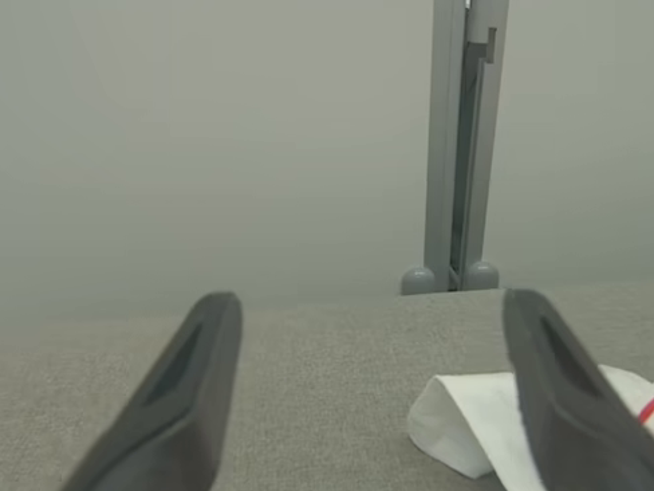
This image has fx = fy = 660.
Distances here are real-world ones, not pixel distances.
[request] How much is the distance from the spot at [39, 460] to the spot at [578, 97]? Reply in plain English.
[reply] The spot at [578, 97] lies at a distance from the spot at [39, 460] of about 60.0 cm.
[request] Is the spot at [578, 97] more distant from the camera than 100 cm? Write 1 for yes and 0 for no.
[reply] 0
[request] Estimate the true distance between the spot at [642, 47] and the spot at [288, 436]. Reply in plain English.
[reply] The real-world distance between the spot at [642, 47] and the spot at [288, 436] is approximately 56.6 cm.
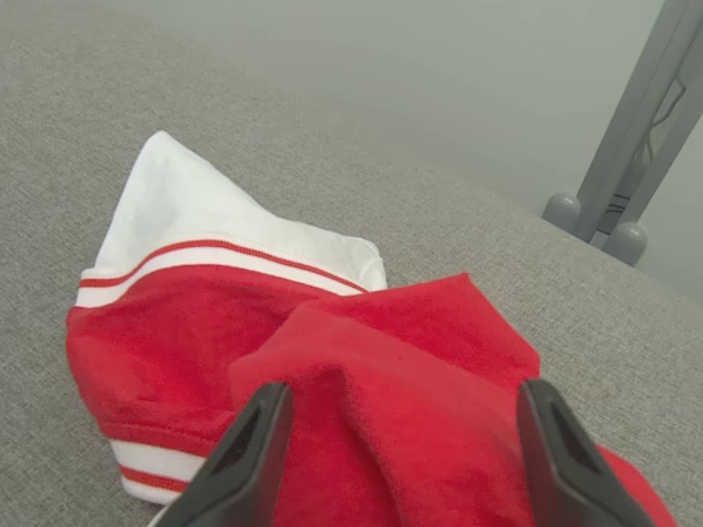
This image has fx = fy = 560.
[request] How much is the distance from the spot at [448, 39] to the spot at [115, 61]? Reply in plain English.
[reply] The spot at [115, 61] lies at a distance from the spot at [448, 39] of about 36.1 cm.
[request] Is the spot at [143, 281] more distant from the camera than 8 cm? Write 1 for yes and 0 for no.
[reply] 1
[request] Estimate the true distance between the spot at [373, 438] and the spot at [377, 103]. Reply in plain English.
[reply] The real-world distance between the spot at [373, 438] and the spot at [377, 103] is approximately 68.4 cm.
